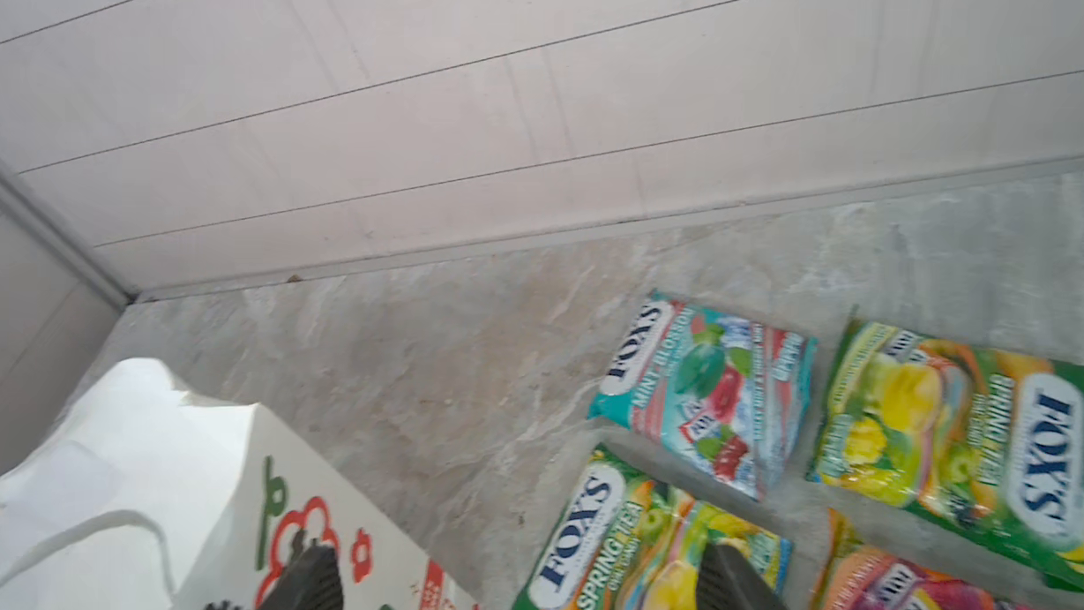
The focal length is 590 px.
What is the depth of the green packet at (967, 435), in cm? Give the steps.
Actual size: about 11.7 cm
Edge pixels: (948, 528), (986, 348)
Size in the image = sqrt((986 - 948)^2 + (528 - 348)^2) = 184 px
Distance = focal length * actual size / size in the image = 590 * 11.7 / 184 = 37.5 cm
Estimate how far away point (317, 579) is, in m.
0.084
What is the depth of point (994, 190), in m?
0.515
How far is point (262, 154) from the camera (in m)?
0.639
